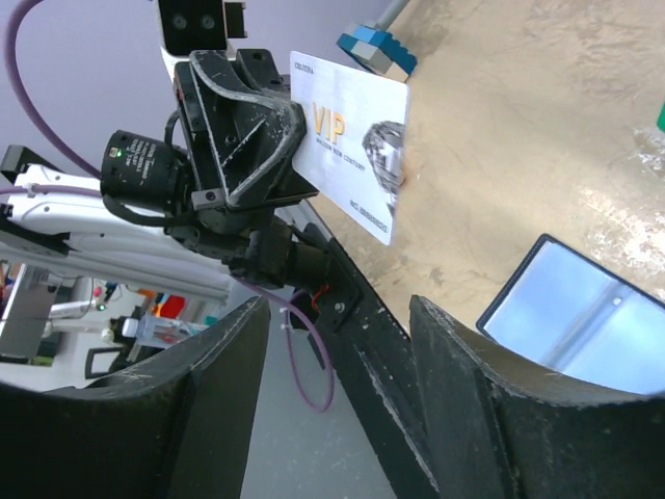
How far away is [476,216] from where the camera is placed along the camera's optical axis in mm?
413

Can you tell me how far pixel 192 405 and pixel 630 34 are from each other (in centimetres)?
42.9

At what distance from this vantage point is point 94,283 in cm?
148.1

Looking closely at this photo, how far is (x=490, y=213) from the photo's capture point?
400 millimetres

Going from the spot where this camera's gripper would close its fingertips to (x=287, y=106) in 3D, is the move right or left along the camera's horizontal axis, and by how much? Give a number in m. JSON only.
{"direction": "left", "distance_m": 0.022}

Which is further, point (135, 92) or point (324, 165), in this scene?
point (135, 92)

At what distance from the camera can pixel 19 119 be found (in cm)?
55.8

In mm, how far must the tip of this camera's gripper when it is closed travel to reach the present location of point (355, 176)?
48

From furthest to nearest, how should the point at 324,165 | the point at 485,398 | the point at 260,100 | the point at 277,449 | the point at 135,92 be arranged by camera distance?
the point at 135,92 > the point at 277,449 > the point at 260,100 > the point at 324,165 > the point at 485,398

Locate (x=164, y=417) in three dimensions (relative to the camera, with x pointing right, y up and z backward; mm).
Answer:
(-27, -25, -63)

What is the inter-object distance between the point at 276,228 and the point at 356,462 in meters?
0.284

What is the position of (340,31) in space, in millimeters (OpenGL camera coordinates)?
(-1, 384, -696)

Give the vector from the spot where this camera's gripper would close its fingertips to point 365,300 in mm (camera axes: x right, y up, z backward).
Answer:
(32, -39, -367)

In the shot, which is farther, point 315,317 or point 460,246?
point 315,317

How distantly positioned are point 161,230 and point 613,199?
0.434m

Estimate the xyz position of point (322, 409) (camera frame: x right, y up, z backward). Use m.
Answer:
(-0.023, -0.193, -0.515)

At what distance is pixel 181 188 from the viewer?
0.314m

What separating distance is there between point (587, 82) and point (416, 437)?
1.185 feet

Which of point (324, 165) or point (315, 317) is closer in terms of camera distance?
point (324, 165)

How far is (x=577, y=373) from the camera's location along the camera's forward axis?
0.293 metres

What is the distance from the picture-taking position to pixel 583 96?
0.354 meters

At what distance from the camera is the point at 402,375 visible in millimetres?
434

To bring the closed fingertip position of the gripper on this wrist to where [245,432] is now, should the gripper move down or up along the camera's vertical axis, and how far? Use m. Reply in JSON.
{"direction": "down", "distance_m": 0.032}

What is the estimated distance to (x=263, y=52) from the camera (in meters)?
0.262

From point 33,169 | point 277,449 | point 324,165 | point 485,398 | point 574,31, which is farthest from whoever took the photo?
point 277,449

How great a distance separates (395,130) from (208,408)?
0.302ft

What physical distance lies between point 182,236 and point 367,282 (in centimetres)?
24.1
